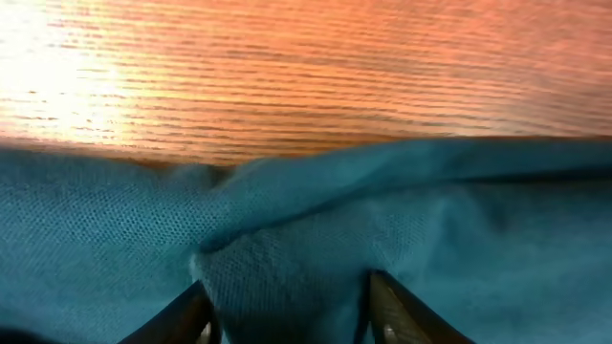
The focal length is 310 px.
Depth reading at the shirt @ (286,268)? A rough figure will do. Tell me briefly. 0.09m or so.
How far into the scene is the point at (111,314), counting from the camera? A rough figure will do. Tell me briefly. Roughly 0.11m from the viewpoint.
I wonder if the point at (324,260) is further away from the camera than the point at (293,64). no
